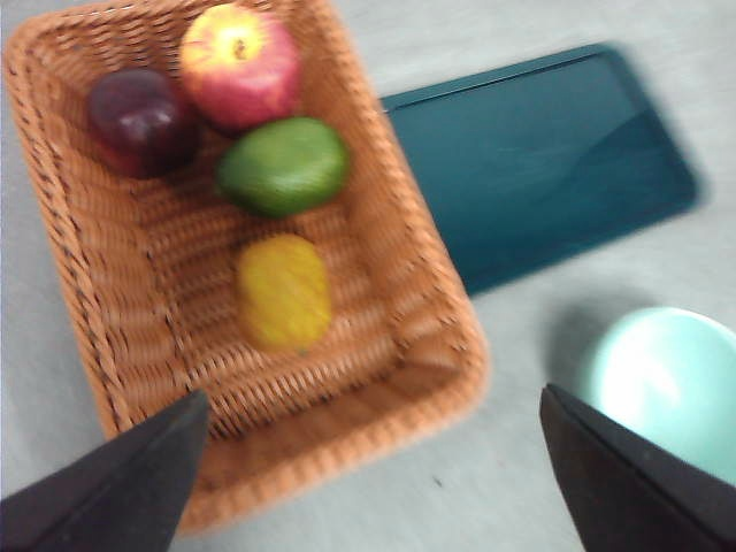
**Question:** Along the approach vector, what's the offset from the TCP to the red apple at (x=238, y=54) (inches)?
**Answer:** Close to 8.5 in.

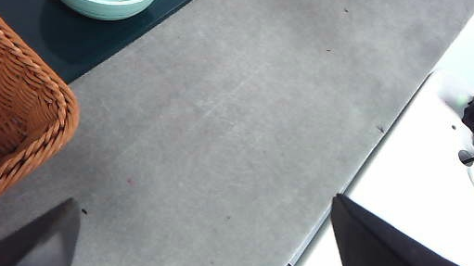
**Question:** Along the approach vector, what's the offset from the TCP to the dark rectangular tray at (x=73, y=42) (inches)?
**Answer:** Close to 11.5 in.

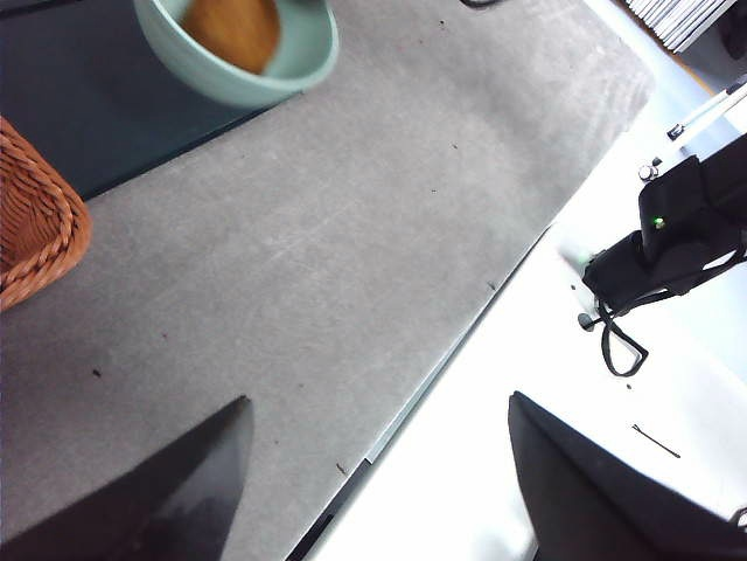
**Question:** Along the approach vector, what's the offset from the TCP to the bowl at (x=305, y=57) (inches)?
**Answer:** Close to 13.1 in.

